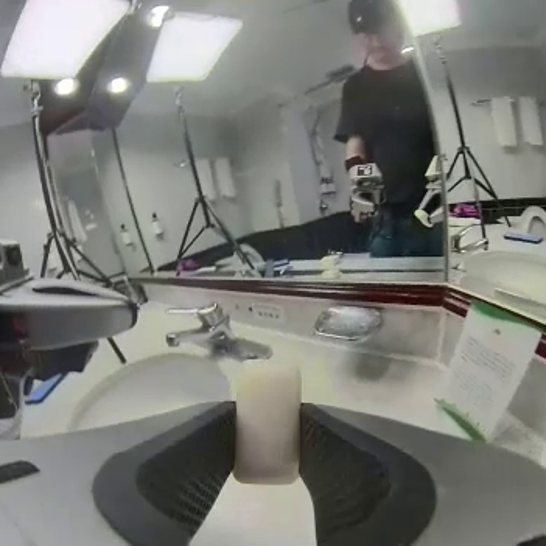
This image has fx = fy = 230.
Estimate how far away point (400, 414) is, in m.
0.265
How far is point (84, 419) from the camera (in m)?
0.403
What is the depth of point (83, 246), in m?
1.369
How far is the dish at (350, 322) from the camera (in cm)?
38.1
